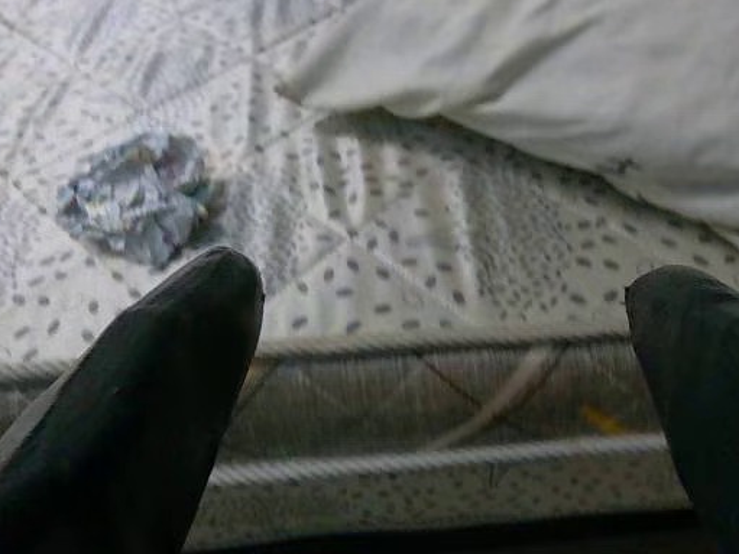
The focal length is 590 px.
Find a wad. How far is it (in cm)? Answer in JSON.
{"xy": [133, 195], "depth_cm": 31.7}
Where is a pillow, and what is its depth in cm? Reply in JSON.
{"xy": [582, 52], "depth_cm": 29.4}
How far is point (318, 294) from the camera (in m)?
0.302
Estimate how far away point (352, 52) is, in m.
0.353
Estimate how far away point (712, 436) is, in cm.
7.8
